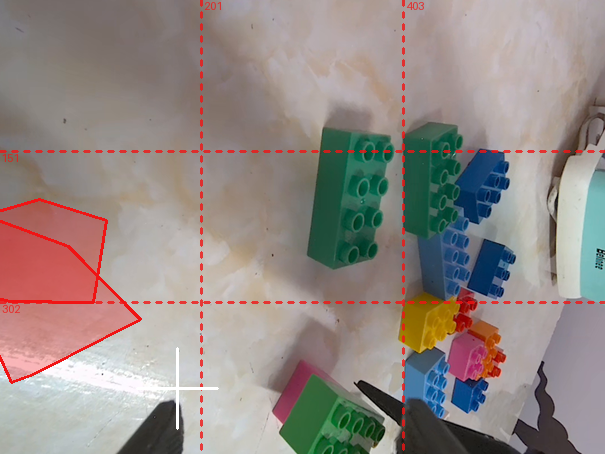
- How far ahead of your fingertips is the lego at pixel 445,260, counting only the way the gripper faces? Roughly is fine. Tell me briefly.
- 6 inches in the pointing direction.
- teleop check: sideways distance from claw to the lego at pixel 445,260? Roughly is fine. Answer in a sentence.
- It comes to 4 inches to the right.
